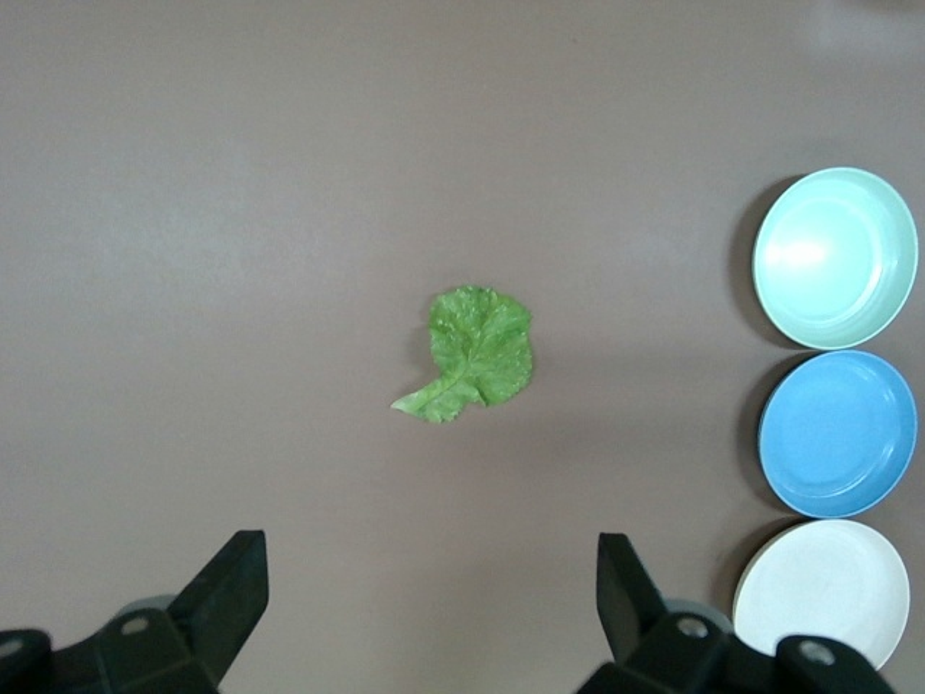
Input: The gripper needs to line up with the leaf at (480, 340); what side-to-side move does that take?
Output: 2.3 centimeters right
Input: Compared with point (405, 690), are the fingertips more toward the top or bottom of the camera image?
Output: Top
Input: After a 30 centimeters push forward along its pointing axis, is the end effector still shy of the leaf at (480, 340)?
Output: Yes
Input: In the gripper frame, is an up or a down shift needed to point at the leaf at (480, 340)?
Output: Up
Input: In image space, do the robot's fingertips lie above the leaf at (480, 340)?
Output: No
